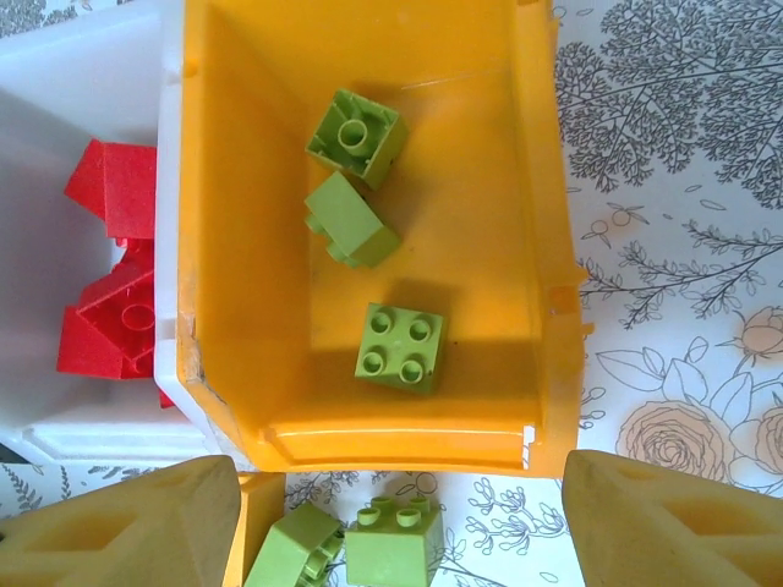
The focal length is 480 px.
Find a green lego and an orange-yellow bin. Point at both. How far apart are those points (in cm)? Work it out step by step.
Green lego: pixel (360, 135), depth ~ 20.9 cm
Orange-yellow bin: pixel (471, 196), depth ~ 20.9 cm
Offset in the image plane ~ 5.6 cm
Depth offset = 20.9 - 20.9 = 0.0 cm
Total distance = sqrt(offset in the image plane**2 + depth offset**2) = sqrt(5.6**2 + 0.0**2) = 5.6 cm
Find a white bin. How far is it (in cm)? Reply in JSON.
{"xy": [82, 78], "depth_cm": 20.2}
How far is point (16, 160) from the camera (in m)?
0.215
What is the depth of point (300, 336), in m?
0.209
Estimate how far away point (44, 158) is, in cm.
22.8
